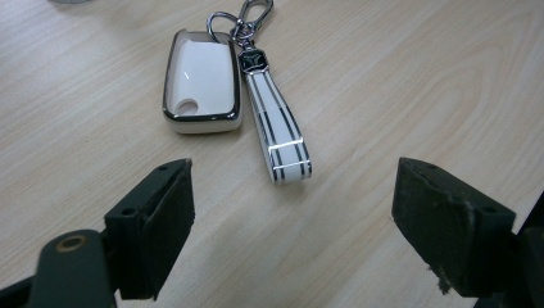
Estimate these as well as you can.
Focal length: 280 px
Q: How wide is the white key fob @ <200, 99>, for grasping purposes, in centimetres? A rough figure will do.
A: Approx. 4 centimetres
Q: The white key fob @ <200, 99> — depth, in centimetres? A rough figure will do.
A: Approx. 15 centimetres
